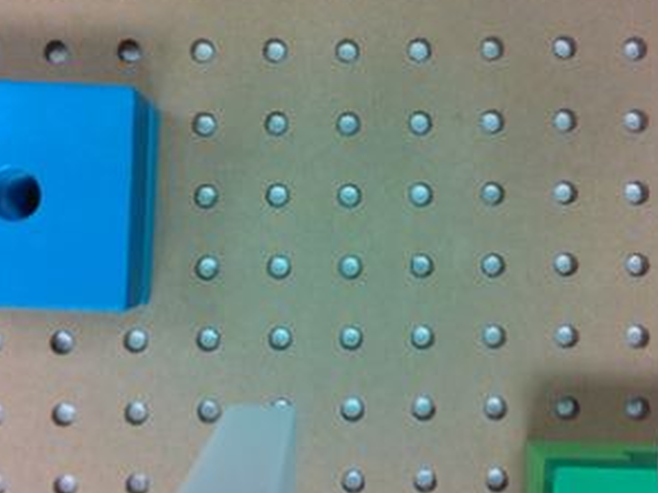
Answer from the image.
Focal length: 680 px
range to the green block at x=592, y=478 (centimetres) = 20.8
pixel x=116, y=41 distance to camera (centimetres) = 23.8
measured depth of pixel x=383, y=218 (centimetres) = 23.9
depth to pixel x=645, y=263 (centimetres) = 23.9
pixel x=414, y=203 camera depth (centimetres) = 23.9
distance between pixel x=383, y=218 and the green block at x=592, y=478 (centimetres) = 10.5
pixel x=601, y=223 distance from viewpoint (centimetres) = 23.9
